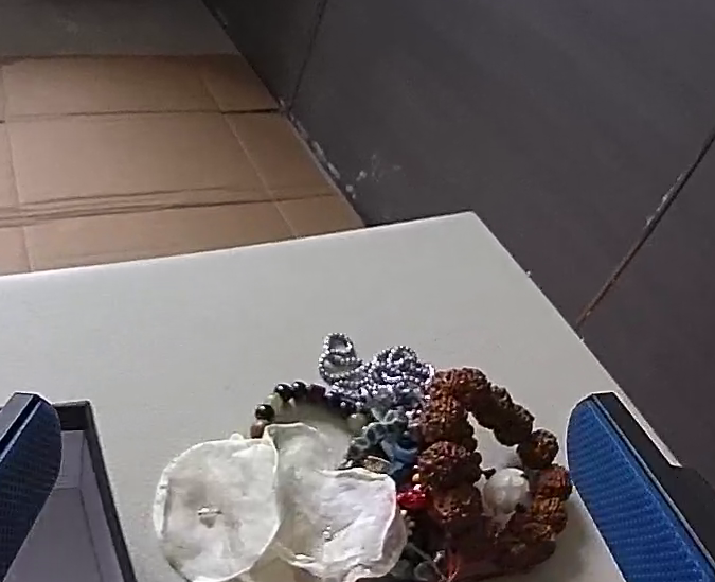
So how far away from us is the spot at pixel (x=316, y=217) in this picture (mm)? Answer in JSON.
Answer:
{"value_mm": 1080}
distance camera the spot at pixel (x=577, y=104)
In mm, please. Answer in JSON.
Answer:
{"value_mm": 722}
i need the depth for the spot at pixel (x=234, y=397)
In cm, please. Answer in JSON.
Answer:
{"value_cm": 27.1}
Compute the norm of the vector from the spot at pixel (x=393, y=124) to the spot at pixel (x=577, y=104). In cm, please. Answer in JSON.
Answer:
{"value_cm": 35.4}
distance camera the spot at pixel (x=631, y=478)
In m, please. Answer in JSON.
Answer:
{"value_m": 0.092}
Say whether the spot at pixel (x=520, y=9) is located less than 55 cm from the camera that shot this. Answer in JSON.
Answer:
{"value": false}
